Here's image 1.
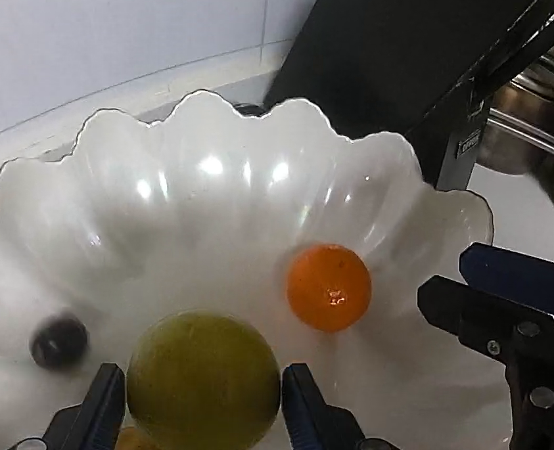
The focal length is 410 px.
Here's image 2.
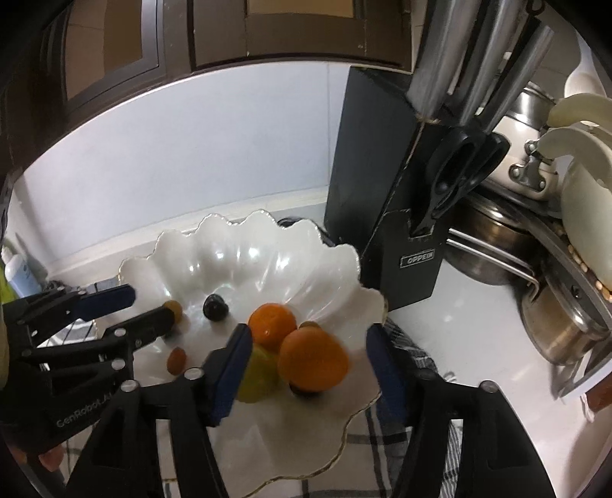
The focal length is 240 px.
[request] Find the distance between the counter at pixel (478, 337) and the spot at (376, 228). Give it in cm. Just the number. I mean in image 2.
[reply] 18.2
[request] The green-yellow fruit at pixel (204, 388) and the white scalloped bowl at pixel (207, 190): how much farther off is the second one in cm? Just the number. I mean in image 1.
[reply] 14.6
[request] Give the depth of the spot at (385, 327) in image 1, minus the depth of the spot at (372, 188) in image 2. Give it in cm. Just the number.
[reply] 3.8
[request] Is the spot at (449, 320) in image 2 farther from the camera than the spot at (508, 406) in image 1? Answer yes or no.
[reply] Yes.
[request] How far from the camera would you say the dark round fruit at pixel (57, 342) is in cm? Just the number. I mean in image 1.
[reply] 17.1
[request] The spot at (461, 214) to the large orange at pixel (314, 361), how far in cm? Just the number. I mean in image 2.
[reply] 24.6
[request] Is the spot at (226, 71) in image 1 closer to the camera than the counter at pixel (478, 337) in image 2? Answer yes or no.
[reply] No.
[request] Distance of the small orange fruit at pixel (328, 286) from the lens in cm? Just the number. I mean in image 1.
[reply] 19.3
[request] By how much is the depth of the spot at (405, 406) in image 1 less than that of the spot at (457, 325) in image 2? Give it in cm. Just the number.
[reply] 4.3
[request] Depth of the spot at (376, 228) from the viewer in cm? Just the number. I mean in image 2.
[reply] 18.8
